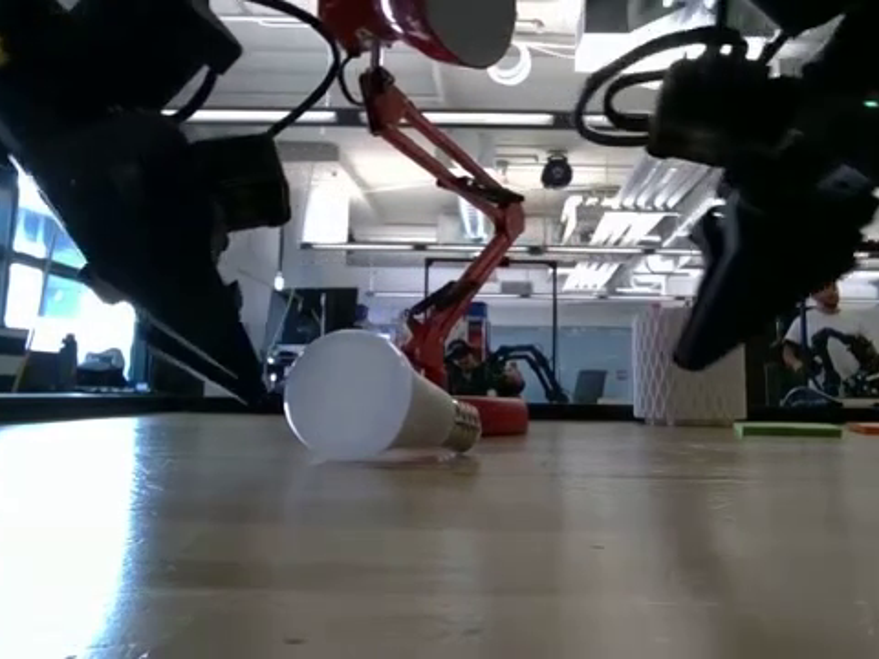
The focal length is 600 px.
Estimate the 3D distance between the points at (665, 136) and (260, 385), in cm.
24.2
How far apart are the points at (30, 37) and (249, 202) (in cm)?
13.4
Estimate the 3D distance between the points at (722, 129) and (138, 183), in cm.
25.5
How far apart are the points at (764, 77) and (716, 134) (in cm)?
3.5
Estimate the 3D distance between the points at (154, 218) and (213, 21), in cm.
11.8
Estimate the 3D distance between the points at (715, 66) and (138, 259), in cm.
26.2
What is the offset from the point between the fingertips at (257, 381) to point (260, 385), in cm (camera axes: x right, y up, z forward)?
-0.5, -0.3, 1.7
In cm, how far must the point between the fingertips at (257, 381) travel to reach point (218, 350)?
3.0
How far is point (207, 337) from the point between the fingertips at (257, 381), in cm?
3.5
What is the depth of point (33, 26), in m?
0.308
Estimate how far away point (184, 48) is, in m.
0.307
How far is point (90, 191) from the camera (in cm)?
25.2
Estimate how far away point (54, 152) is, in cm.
21.9
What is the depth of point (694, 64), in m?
0.255
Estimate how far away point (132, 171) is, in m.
0.244
